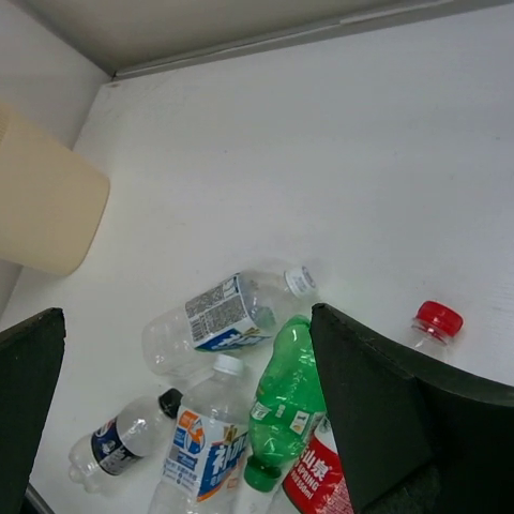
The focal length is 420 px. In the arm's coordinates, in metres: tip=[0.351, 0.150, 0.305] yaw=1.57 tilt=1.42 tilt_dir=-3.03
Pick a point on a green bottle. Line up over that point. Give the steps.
Green bottle: at (289, 406)
Where the gripper would land: (401, 414)
Error right in the picture ≈ -0.077 m
Error up in the picture ≈ 0.009 m
Picture right, in the arm's axes = (cos(yaw), sin(yaw)) = (cos(1.57), sin(1.57)) = (0.001, 1.000)
Picture up, in the arm's axes = (-sin(yaw), cos(yaw)) = (-1.000, 0.001)
Move = error right * picture right + error up * picture up = -0.077 * (0.001, 1.000) + 0.009 * (-1.000, 0.001) = (-0.009, -0.077) m
New position = tip + move = (0.351, 0.150) + (-0.009, -0.077) = (0.342, 0.073) m
Distance to move = sqrt((-0.009)^2 + (-0.077)^2) = 0.078 m
Lined up before the move (within 0.02 m)? 0.078 >= 0.02, so no
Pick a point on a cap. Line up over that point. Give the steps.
Cap: at (432, 313)
Where the gripper would land: (401, 414)
Error right in the picture ≈ 0.047 m
Error up in the picture ≈ 0.064 m
Picture right, in the arm's axes = (cos(yaw), sin(yaw)) = (cos(1.57), sin(1.57)) = (0.001, 1.000)
Picture up, in the arm's axes = (-sin(yaw), cos(yaw)) = (-1.000, 0.001)
Move = error right * picture right + error up * picture up = 0.047 * (0.001, 1.000) + 0.064 * (-1.000, 0.001) = (-0.064, 0.047) m
New position = tip + move = (0.351, 0.150) + (-0.064, 0.047) = (0.287, 0.197) m
Distance to move = sqrt((-0.064)^2 + 0.047^2) = 0.079 m
Lined up before the move (within 0.02 m)? 0.079 >= 0.02, so no
